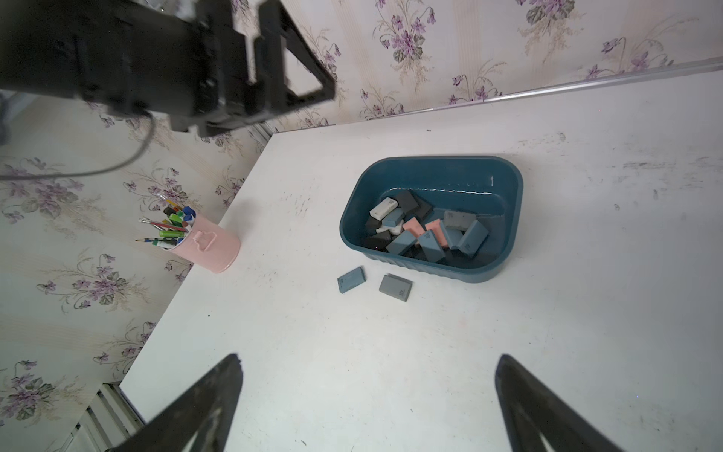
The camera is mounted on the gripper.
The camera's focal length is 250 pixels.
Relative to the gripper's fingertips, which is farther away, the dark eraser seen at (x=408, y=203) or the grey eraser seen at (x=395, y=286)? The dark eraser.
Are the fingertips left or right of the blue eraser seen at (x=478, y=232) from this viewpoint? Left.
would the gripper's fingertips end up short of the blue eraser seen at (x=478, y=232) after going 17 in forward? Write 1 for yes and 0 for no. 0
